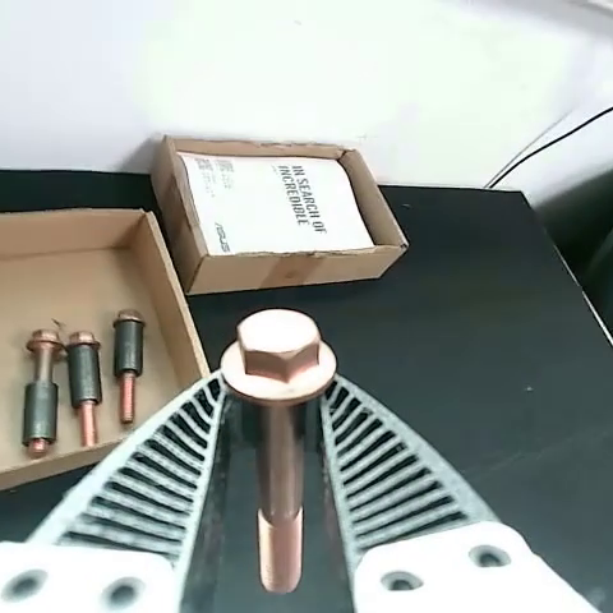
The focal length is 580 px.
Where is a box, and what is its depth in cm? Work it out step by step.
Pixel: (14, 273)
Endpoints: (56, 212), (70, 469)
Size in pixels = √((70 − 56)² + (469 − 212)²) = 257 px
Real size ≈ 16.2 cm
Depth = focal length × real size / size in pixels = 580 × 16.2 / 257 = 36.6 cm
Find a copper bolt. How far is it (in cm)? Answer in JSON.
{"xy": [279, 367], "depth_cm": 11.4}
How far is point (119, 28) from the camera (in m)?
0.37
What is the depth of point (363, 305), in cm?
52.1
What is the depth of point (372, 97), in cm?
51.1
